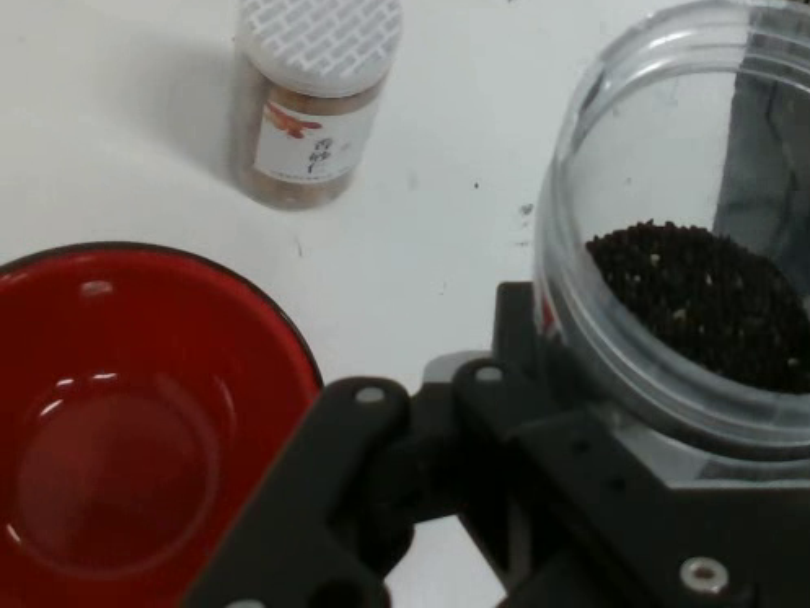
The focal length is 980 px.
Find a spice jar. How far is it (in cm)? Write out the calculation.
Location: (320, 17)
Edge pixels: (237, 72), (382, 83)
Size in pixels = √((382 − 237)² + (83 − 72)²) = 145 px
Actual size ≈ 5.9 cm
Distance = focal length × actual size ÷ size in pixels = 980 × 5.9 ÷ 145 = 39.9 cm
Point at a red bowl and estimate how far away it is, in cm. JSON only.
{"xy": [157, 378], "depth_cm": 41.2}
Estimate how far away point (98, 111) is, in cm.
47.2
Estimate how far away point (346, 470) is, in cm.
12.1
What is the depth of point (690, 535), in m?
0.100
